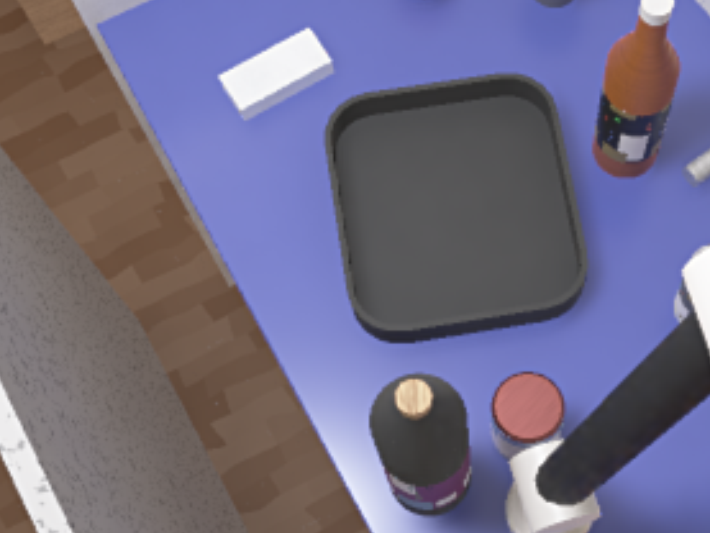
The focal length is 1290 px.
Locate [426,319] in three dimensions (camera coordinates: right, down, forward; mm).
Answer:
(79, 57, 1419)

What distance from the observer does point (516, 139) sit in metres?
1.488

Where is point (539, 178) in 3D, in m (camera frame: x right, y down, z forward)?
(0.210, -0.102, 1.468)

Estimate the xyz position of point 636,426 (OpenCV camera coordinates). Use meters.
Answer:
(0.216, 0.123, 0.969)

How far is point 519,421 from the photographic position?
125.7 cm

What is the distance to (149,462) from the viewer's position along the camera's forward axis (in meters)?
1.488

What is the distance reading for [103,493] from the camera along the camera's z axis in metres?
1.103

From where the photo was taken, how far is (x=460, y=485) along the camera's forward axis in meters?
1.267

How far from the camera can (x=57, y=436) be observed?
3.428 feet

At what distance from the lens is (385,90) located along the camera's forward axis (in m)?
1.479

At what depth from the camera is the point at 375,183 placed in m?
1.484

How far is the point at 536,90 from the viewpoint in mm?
1470
